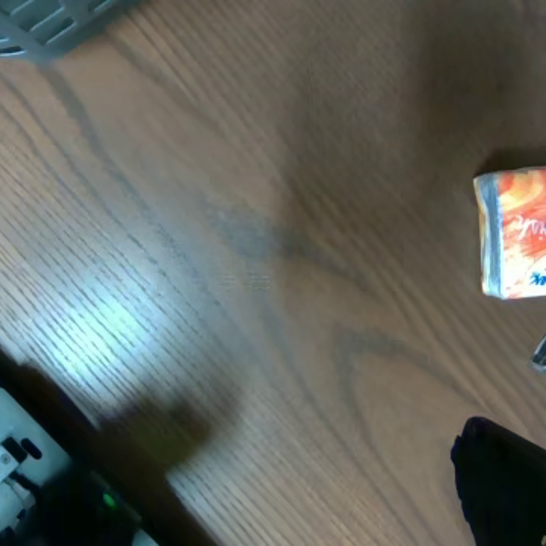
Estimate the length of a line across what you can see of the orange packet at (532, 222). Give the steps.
Real span ≈ 7.0 cm
Edges: (528, 171), (538, 295)
Span in the image = √((538 - 528)² + (295 - 171)²) = 124 px
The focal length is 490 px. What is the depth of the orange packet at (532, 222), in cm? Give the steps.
Depth = focal length × real span / span in the image = 490 × 7.0 / 124 = 27.7 cm
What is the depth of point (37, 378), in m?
0.323
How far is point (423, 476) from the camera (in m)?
0.317
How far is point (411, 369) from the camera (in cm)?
31.2
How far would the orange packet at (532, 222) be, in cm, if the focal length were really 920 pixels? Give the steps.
Depth = focal length × real span / span in the image = 920 × 7.0 / 124 = 51.9 cm
